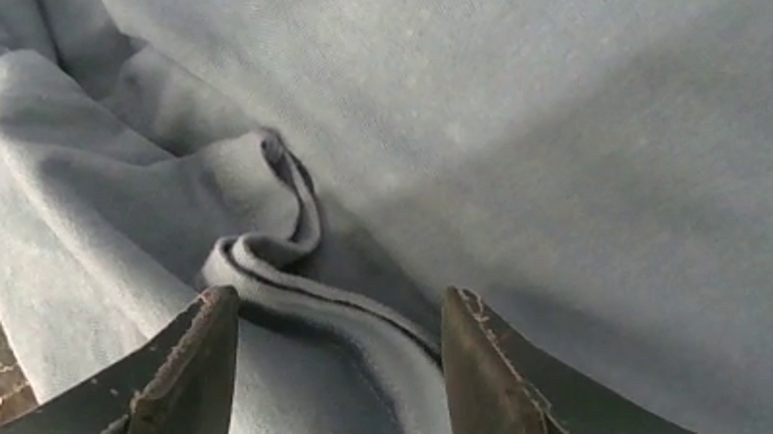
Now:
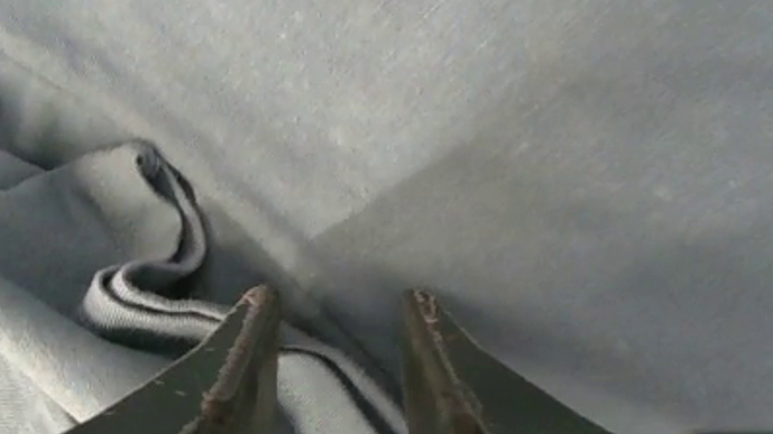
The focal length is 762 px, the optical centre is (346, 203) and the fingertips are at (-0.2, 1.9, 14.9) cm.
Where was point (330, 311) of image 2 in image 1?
[431, 301]
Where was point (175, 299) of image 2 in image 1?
[286, 273]
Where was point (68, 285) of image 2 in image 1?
[187, 261]
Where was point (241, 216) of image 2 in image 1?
[355, 206]
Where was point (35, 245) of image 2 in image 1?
[162, 219]
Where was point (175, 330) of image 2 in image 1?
[283, 305]
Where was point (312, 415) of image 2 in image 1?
[411, 404]
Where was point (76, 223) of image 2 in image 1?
[200, 206]
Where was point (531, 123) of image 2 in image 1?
[651, 119]
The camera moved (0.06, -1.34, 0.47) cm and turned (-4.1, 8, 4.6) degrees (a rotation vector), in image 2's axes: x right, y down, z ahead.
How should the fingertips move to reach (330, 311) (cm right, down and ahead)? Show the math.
Same point in image 1: (431, 301)
Lens distortion: small
Corrected for the turn = (431, 301) rotated by (4.1, -8, -4.6) degrees = (329, 243)
Parallax in y = 243 - 311 = -68 px
Pixels from centre = 243 - 203 = 40 px
Depth = (focal length × move down - pixels from centre × move ahead) / parallax = (762 × (-1.34) - 40 × 0.47) / (-68) = (-1021.08 - 18.8) / (-68) = -1039.88 / (-68) = 15.3 cm
Right of the camera = (x - centre x) × depth / focal length = (330 - 346) × 15.3 / 762 = -0.3 cm
Down from the camera = (y - centre y) × depth / focal length = (311 - 203) × 15.3 / 762 = 2.2 cm
Offset = (right, down, depth) - fingertips = (-0.3, 2.2, 15.3) - (-0.2, 1.9, 14.9) = (-0.1, 0.3, 0.4) cm
Between the fingers? yes
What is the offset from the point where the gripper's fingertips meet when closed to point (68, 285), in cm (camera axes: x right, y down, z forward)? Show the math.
Same point in image 1: (187, 261)
Lens distortion: small
Corrected for the turn = (187, 261) rotated by (4.1, -8, -4.6) degrees = (76, 225)
Parallax in y = 225 - 285 = -60 px
Pixels from centre = 225 - 203 = 22 px
Depth = (focal length × move down - pixels from centre × move ahead) / parallax = (762 × (-1.34) - 22 × 0.47) / (-60) = (-1021.08 - 10.34) / (-60) = -1031.42 / (-60) = 17.2 cm
Right of the camera = (x - centre x) × depth / focal length = (68 - 346) × 17.2 / 762 = -6.3 cm
Down from the camera = (y - centre y) × depth / focal length = (285 - 203) × 17.2 / 762 = 1.9 cm
Offset = (right, down, depth) - fingertips = (-6.3, 1.9, 17.2) - (-0.2, 1.9, 14.9) = (-6.1, 0.0, 2.3) cm
Between the fingers? no
